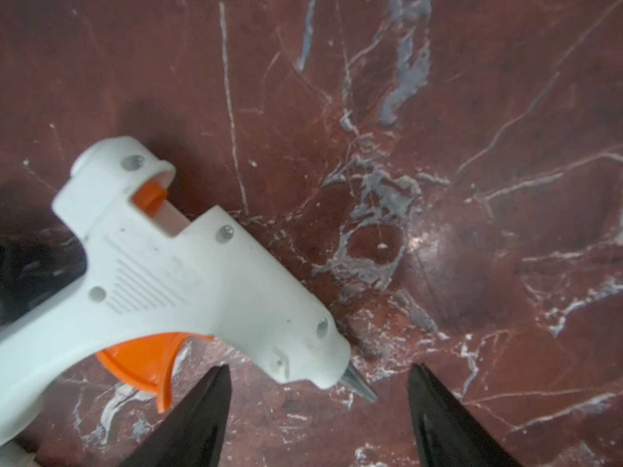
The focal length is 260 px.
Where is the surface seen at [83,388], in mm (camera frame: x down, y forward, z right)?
(73, 136, -115)

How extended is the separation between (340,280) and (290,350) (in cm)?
3.1

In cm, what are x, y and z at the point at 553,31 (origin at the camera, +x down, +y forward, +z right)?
(-5.5, 7.3, 7.0)

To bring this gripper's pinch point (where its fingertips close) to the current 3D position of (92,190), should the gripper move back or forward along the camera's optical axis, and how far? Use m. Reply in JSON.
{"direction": "back", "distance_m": 0.019}

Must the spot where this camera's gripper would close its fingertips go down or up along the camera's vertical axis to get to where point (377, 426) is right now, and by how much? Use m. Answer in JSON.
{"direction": "down", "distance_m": 0.040}

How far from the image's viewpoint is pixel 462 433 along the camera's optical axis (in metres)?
0.06

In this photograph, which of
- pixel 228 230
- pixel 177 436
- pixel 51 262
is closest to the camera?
pixel 177 436

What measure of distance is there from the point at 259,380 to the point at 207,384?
0.05 meters

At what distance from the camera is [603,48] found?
74mm

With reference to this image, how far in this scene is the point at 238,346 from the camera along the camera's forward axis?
0.09 metres

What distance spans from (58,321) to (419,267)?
12.3 cm

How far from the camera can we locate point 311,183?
0.09m

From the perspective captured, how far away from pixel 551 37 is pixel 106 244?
143mm

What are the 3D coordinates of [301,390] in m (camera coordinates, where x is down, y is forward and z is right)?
(0.070, 0.126, -0.004)

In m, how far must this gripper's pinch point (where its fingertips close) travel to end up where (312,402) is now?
0.04

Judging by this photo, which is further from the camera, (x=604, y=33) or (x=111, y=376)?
(x=111, y=376)

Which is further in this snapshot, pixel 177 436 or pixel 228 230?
pixel 228 230

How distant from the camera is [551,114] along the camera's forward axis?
3.16 inches

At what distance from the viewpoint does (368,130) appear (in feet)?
0.28

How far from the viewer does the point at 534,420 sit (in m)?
0.12

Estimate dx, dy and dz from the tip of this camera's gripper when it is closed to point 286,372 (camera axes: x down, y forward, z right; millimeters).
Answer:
(-4, -3, -12)

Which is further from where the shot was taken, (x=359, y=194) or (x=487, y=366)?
(x=487, y=366)

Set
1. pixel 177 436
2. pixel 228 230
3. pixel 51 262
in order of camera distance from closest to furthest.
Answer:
pixel 177 436, pixel 228 230, pixel 51 262

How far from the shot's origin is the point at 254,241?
9.2cm

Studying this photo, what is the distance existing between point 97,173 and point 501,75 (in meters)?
0.12

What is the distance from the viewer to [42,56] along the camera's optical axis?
0.09 meters

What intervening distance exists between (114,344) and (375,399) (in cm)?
10.7
